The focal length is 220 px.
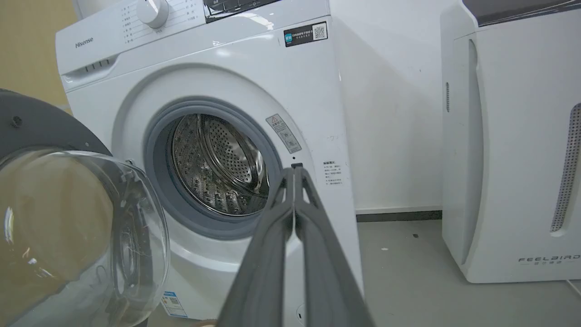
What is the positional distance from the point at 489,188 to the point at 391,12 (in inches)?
24.01

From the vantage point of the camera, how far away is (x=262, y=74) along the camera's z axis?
375 millimetres

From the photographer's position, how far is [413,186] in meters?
0.897

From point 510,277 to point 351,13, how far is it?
93.7 cm

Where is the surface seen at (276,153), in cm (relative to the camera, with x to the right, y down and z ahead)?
(-2.6, -1.5, 44.2)

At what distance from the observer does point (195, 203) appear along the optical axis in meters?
0.619

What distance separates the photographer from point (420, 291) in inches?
25.73

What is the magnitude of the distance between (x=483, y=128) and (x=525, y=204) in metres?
0.208

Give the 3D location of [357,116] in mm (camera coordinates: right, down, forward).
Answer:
(259, -170, 855)

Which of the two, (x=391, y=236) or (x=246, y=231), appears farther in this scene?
(x=391, y=236)

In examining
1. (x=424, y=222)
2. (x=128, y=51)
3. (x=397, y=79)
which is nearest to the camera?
(x=128, y=51)

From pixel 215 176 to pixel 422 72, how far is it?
85.2cm

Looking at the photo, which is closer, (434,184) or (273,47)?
(273,47)

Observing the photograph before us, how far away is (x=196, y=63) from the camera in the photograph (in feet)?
1.312

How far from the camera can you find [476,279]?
61.6cm

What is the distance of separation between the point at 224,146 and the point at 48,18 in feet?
2.987

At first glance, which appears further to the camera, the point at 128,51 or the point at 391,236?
the point at 391,236

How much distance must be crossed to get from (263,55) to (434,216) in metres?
0.944

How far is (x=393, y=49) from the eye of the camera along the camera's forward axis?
0.757 meters

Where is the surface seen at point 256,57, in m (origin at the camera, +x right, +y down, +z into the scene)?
(-0.056, -0.173, 0.370)

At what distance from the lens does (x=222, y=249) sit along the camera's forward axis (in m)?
0.562

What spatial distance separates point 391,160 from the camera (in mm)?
880

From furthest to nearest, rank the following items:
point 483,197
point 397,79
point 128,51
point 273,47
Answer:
point 397,79, point 483,197, point 128,51, point 273,47
